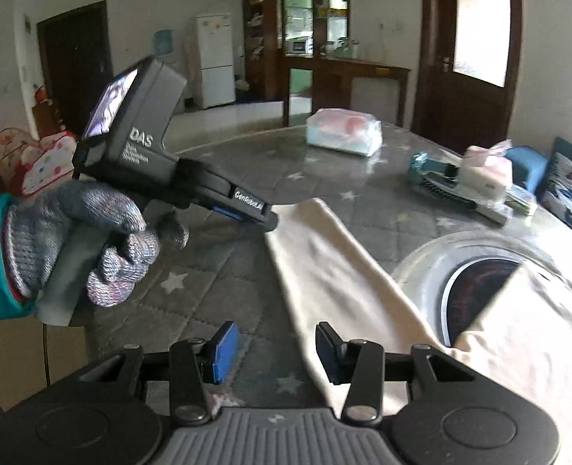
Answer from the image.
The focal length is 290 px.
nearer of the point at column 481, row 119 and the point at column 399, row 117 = point at column 481, row 119
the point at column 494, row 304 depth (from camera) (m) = 0.2
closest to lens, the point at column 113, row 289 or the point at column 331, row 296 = point at column 113, row 289
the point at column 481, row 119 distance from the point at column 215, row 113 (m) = 3.0
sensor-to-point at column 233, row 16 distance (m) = 3.4
